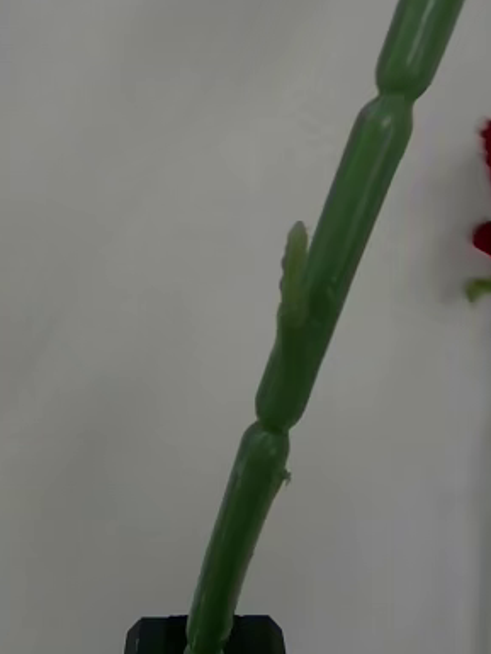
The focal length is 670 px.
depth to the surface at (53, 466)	0.294 meters
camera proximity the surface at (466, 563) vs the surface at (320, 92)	the surface at (466, 563)
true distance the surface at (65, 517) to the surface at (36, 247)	0.127 meters
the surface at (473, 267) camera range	0.250 meters
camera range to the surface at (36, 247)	0.316 meters
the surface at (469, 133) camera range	0.258 meters
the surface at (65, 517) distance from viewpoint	0.288 meters
